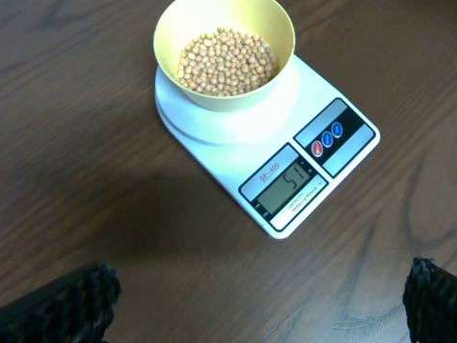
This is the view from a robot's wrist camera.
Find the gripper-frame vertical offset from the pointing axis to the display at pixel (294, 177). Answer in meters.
For the arm to point straight at the display at pixel (294, 177), its up/down shift in the tool frame is 0.059 m down.
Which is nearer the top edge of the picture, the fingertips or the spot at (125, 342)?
The fingertips are closer to the top edge than the spot at (125, 342).
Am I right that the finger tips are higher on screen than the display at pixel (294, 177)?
No.
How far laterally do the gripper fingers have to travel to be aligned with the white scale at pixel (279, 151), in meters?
Close to 0.015 m right.
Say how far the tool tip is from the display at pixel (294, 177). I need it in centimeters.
The fingertips are 19.7 cm from the display at pixel (294, 177).
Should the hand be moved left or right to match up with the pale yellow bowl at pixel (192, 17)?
Left.
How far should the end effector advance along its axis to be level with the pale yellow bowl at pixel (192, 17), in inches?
9.9 in ahead.
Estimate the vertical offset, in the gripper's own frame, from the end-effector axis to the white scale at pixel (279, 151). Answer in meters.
The TCP, moving up or down in the gripper frame to center on the white scale at pixel (279, 151), needs to go 0.039 m down.
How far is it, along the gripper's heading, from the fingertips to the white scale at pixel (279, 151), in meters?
Estimated 0.201 m.
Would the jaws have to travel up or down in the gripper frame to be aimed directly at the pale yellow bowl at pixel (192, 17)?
To aim directly at the pale yellow bowl at pixel (192, 17), the end effector must shift, in its own frame, up.
